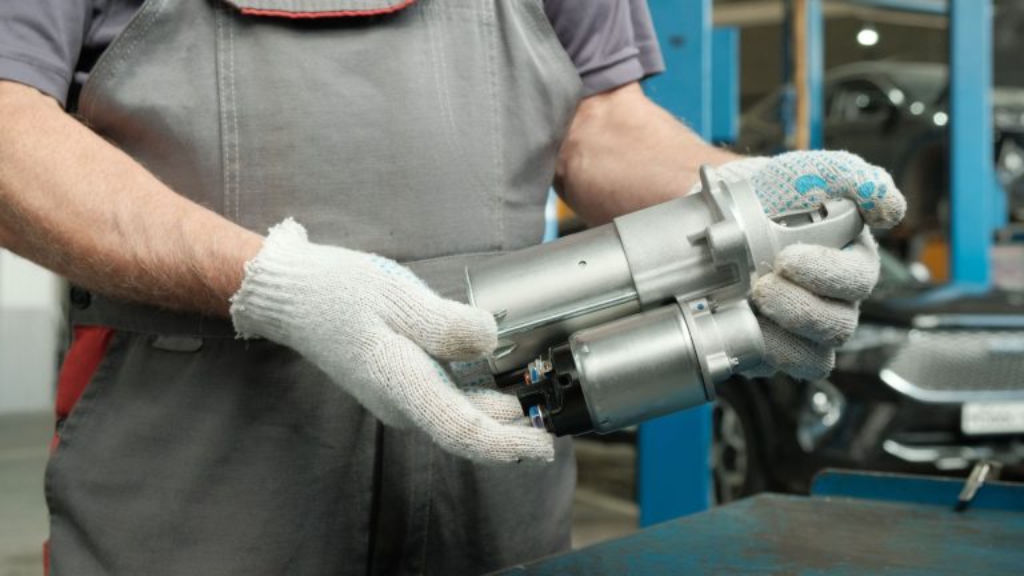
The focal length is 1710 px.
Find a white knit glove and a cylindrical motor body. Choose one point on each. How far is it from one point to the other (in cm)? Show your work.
White knit glove: pixel (383, 342), depth ≈ 93.8 cm
Cylindrical motor body: pixel (598, 276), depth ≈ 99.6 cm
Offset in the image plane ≈ 12.6 cm
Depth offset = 99.6 - 93.8 = 5.8 cm
Total distance = sqrt(offset in the image plane^2 + depth offset^2) = sqrt(12.6^2 + 5.8^2) = 13.9 cm
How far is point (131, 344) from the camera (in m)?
1.091
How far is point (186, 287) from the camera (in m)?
1.007
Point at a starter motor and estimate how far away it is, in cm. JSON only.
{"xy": [642, 306], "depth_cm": 100.3}
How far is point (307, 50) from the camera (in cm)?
109.4
